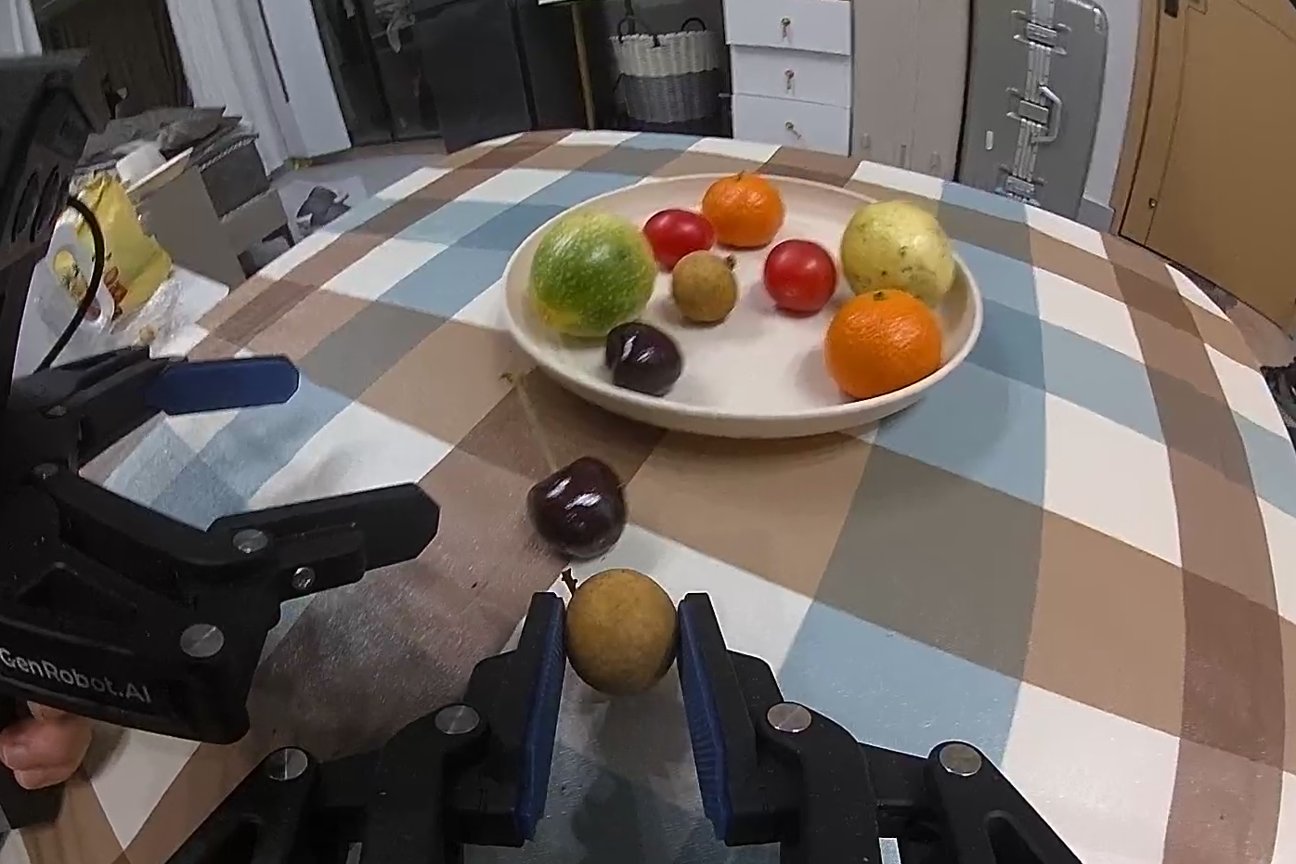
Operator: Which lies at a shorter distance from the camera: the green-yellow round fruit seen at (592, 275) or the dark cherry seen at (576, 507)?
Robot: The dark cherry
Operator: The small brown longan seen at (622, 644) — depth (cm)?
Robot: 11.1 centimetres
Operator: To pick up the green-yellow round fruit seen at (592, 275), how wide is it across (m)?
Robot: 0.050 metres
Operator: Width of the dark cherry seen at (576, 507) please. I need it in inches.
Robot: 1.1 inches
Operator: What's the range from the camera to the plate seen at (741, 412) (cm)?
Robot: 16.5 centimetres
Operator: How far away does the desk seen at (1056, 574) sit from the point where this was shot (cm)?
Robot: 14.4 centimetres
